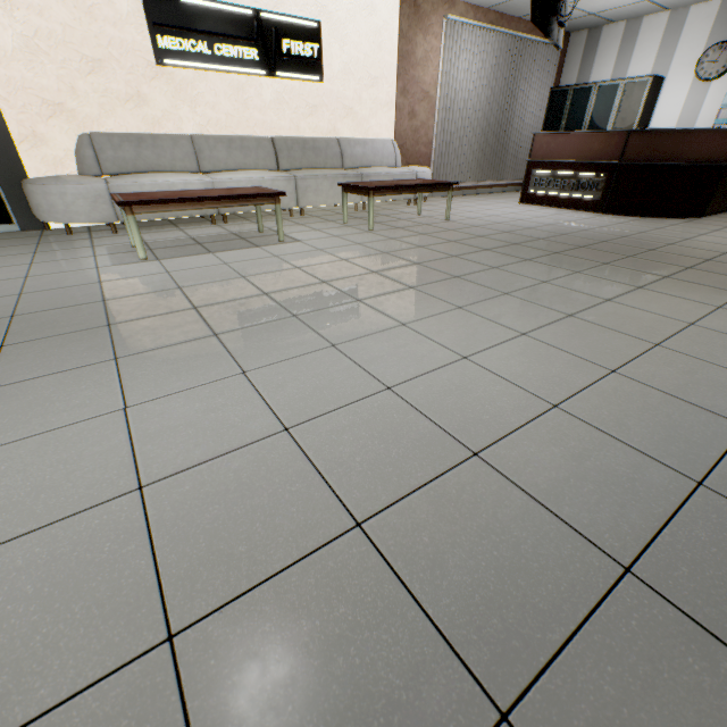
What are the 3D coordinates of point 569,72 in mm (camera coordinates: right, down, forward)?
(4967, -7020, 8758)

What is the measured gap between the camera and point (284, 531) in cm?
103

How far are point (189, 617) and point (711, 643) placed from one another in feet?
3.84

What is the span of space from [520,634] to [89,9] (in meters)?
6.85

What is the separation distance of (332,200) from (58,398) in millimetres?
5288

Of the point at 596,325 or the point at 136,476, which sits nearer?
the point at 136,476

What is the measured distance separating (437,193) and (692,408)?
787 cm

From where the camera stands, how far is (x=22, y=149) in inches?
174

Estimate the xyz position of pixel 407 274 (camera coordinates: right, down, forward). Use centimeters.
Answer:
(38, -77, 315)

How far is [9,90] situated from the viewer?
4.16 meters

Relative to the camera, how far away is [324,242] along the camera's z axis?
4211mm

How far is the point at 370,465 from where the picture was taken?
1.25 meters

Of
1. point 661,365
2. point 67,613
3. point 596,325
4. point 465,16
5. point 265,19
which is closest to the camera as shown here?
point 67,613

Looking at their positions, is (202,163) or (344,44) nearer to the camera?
(202,163)

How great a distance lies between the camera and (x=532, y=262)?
11.4ft

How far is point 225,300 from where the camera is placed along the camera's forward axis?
102 inches

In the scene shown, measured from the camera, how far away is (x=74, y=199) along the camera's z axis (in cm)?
425

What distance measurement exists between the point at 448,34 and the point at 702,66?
492 centimetres

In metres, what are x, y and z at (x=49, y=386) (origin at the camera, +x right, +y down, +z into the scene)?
(-1.42, 0.11, 1.65)

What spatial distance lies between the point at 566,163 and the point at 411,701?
777 cm

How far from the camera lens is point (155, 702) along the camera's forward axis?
0.71 meters

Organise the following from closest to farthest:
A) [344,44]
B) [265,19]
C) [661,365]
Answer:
[661,365], [265,19], [344,44]

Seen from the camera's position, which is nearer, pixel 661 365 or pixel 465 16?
pixel 661 365
